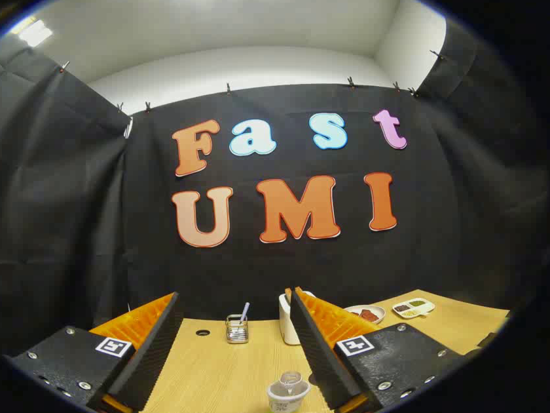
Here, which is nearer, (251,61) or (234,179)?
(234,179)

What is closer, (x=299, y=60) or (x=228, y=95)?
(x=228, y=95)

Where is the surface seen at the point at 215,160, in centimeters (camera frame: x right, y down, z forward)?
(-28.3, -25.3, 98.1)

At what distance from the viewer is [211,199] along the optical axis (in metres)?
0.930

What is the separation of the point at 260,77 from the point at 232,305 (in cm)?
233.0

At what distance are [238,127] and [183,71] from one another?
1827mm

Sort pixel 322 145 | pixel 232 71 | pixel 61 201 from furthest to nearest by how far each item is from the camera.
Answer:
pixel 232 71
pixel 322 145
pixel 61 201

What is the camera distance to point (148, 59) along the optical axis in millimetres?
1884

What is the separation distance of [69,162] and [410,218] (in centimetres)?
163.0

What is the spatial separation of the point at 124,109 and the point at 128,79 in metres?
1.602

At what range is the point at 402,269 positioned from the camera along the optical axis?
2.903 ft

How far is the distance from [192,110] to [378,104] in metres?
1.174

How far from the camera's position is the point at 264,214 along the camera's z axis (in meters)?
0.909

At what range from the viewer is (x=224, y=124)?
1.047 meters

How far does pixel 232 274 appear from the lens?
33.98 inches

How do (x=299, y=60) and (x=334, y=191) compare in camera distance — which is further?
(x=299, y=60)

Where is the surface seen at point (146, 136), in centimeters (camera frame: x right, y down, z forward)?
(-71.7, -47.2, 101.0)

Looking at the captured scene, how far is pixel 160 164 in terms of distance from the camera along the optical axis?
38.59 inches

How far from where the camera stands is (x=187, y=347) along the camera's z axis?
509 mm

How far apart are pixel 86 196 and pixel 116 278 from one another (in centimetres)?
44.7

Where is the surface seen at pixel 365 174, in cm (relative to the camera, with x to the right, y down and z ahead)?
(44.3, -17.2, 97.2)

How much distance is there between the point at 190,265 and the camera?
86.7 cm

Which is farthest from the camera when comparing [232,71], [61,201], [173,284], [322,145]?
[232,71]
